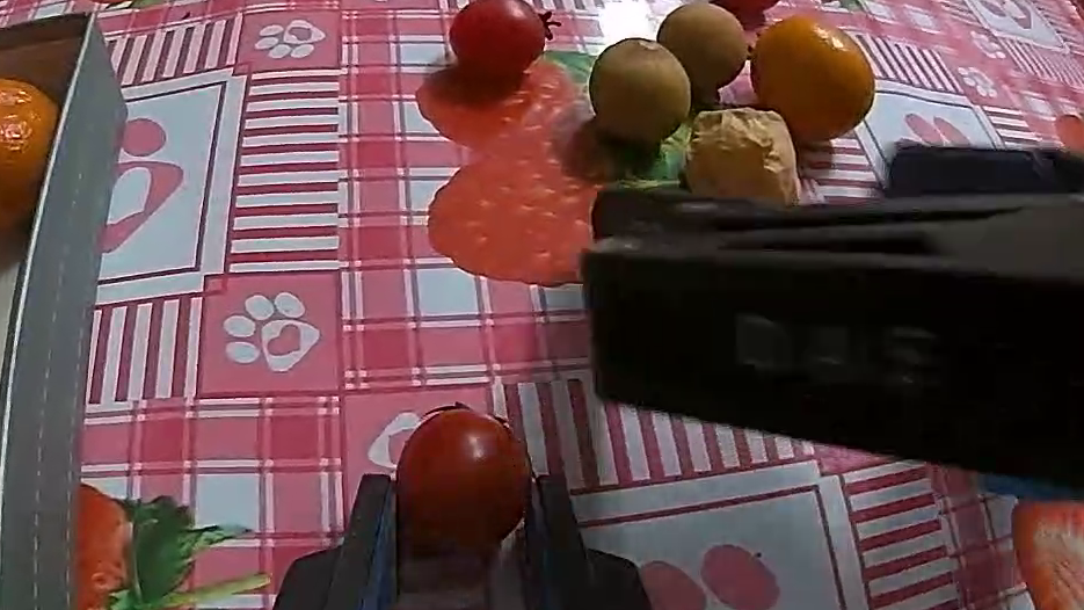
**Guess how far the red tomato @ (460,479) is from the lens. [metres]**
~0.11 m

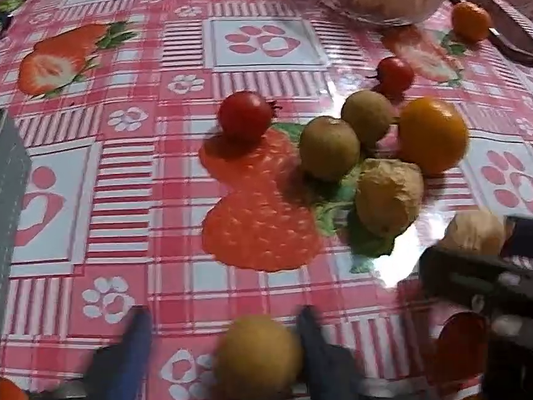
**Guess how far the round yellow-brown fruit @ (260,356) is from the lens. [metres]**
~0.10 m

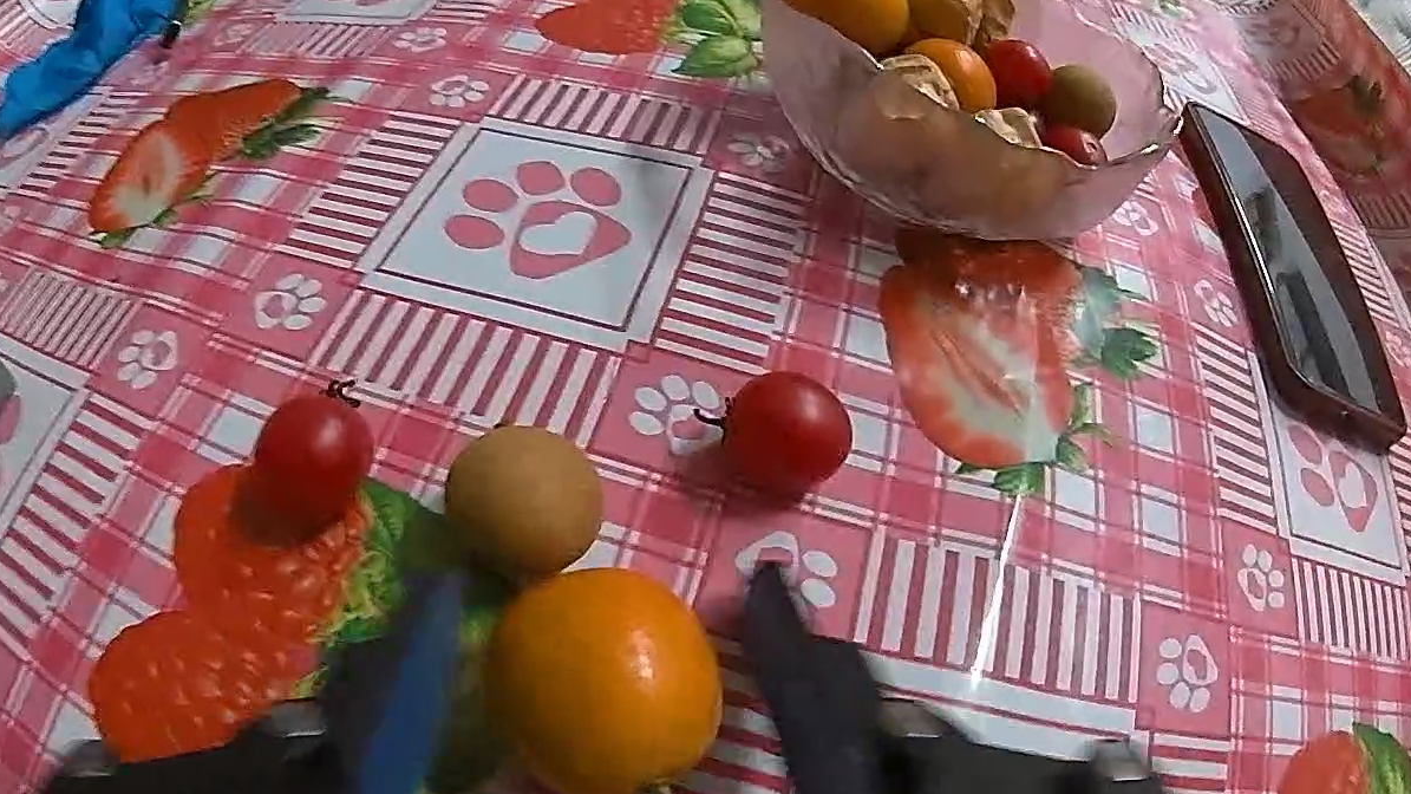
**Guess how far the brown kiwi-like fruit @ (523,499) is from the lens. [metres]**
~0.11 m

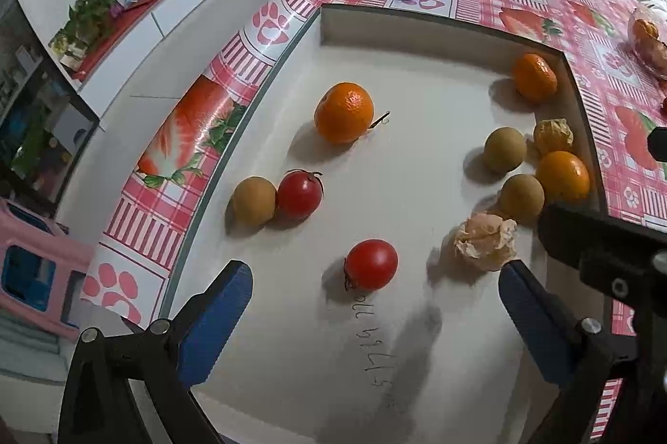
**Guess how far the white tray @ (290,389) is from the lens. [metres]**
~0.11 m

